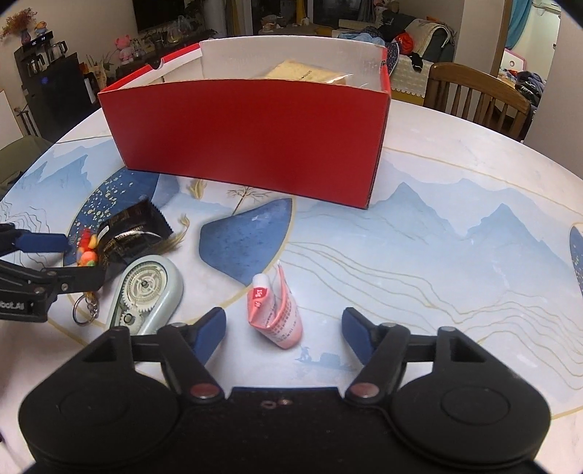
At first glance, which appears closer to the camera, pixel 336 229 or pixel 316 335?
pixel 316 335

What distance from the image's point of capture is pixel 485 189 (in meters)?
0.252

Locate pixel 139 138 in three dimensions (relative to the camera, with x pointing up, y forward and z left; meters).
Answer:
(0.114, 0.233, 0.150)

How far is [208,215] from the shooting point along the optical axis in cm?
23.0

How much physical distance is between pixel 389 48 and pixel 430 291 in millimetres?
1699

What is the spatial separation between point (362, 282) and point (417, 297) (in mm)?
43

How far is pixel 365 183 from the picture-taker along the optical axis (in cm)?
20.5

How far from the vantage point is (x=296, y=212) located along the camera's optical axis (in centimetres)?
22.9

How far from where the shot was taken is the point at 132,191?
258 mm

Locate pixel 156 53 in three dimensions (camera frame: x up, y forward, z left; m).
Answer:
(2.372, 2.369, 1.565)

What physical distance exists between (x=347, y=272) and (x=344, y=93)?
0.123 meters

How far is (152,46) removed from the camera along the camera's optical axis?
2338 mm

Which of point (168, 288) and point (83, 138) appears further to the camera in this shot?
point (83, 138)

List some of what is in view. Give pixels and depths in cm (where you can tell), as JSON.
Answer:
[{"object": "dark wrapper", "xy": [126, 233], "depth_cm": 18.2}, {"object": "round table", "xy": [456, 175], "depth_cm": 26.4}, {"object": "tape dispenser", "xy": [146, 295], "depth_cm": 16.4}, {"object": "red box", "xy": [247, 135], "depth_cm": 19.9}, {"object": "pink tube", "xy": [278, 313]}]

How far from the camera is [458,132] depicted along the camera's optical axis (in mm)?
332

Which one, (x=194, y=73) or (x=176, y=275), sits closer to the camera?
(x=176, y=275)

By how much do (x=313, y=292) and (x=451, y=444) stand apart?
15.0 centimetres

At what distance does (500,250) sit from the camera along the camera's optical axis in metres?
0.199
